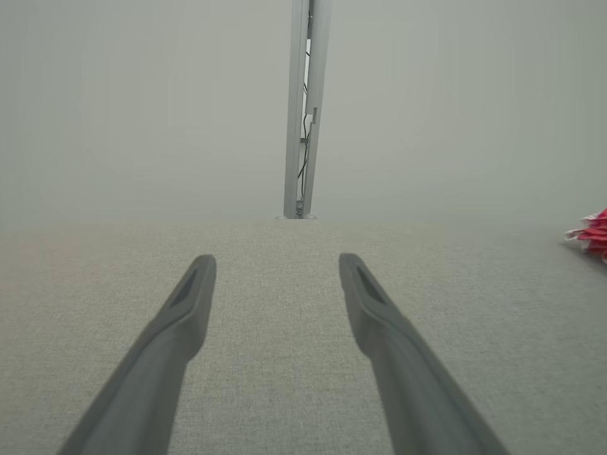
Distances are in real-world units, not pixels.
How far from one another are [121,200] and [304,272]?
0.604 meters

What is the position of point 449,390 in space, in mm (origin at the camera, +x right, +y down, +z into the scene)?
(28, 31, 60)

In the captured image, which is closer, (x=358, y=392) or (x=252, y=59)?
(x=358, y=392)

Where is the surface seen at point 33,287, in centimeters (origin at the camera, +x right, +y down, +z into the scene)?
(-26.8, 6.0, 28.3)

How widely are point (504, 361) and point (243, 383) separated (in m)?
0.199

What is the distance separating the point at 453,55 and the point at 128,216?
827mm

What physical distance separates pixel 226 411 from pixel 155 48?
0.672 meters

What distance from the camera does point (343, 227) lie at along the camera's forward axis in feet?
1.500

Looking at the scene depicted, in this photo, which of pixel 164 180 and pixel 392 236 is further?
pixel 164 180

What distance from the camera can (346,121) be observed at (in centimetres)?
72.4

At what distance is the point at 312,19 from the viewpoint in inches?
24.81

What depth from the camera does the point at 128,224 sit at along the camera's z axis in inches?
16.93

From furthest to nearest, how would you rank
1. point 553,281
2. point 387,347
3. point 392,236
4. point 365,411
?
point 392,236
point 553,281
point 365,411
point 387,347

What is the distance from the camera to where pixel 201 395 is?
196 millimetres

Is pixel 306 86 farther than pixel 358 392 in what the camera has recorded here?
Yes

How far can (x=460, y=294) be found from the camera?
0.312 meters

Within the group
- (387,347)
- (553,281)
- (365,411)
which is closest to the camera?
(387,347)

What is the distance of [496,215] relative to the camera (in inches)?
34.35

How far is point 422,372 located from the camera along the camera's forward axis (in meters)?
0.064

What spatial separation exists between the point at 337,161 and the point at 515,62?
17.03 inches

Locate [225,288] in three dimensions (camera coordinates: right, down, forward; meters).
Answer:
(-0.076, 0.059, 0.296)

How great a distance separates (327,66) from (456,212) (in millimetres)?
498

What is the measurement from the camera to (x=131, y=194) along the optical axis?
2.371 ft
